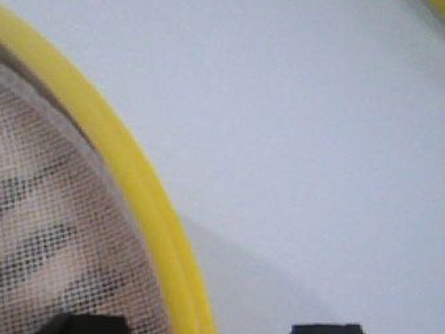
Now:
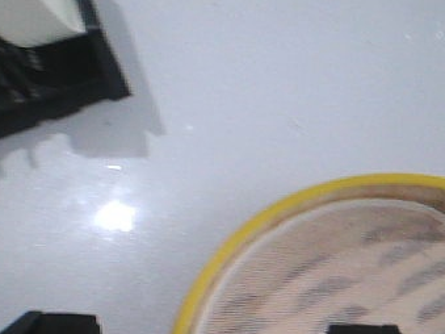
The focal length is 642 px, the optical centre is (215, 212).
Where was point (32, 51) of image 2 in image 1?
out of view
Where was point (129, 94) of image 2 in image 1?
out of view
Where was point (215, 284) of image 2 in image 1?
out of view
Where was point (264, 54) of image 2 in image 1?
out of view
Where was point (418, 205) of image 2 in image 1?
out of view
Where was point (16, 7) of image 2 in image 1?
out of view
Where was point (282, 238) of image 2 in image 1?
out of view
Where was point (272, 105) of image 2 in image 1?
out of view
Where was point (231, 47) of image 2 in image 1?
out of view
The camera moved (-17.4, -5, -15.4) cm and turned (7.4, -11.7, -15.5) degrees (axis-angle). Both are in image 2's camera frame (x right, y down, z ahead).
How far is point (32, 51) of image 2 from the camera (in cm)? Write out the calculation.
Match in image 1: out of view, so can't triangulate
Estimated depth ~ 46.5 cm
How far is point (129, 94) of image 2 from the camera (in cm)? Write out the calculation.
Match in image 1: out of view, so can't triangulate
Estimated depth ~ 48.8 cm
